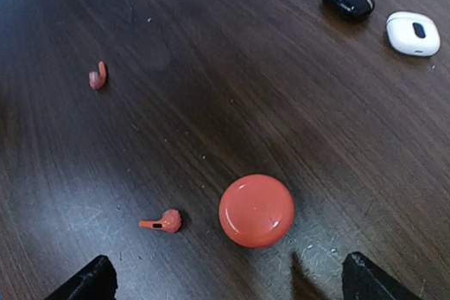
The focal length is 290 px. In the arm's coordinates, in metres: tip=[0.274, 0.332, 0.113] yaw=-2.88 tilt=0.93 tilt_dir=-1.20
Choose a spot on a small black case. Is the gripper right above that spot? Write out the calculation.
Small black case: pixel (351, 3)
Spot straight below the gripper: (251, 271)
Error right in the image: about 0.112 m
Error up in the image: about 0.217 m
Image right, in the arm's axes = (cos(yaw), sin(yaw)) = (cos(-2.88), sin(-2.88)) = (-0.966, -0.259)
Image up, in the arm's axes = (-sin(yaw), cos(yaw)) = (0.259, -0.966)
Move = error right * image right + error up * image up = 0.112 * (-0.966, -0.259) + 0.217 * (0.259, -0.966) = (-0.052, -0.239) m
Target = tip + move = (0.274, 0.332) + (-0.052, -0.239) = (0.222, 0.093) m
Distance to move = sqrt((-0.052)^2 + (-0.239)^2) = 0.245 m
Lined up (within 0.02 m)? 0.245 >= 0.02, so no
